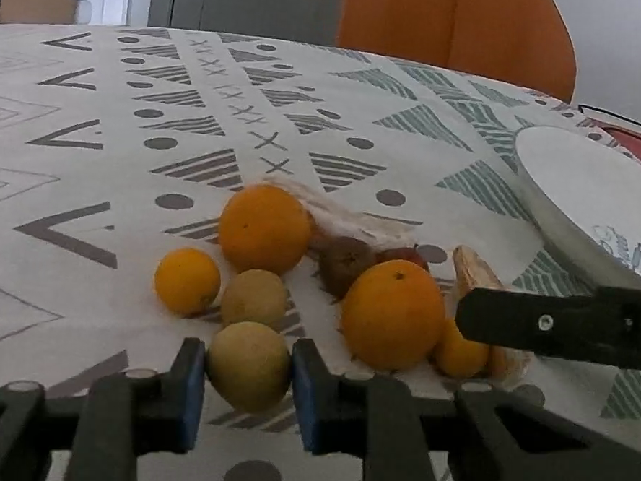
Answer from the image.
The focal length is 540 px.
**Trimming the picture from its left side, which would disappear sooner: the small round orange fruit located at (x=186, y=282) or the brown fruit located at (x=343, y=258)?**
the small round orange fruit

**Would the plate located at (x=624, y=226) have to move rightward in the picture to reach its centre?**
no

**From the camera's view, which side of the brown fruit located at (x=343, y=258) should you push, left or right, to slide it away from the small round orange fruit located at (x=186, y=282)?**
left

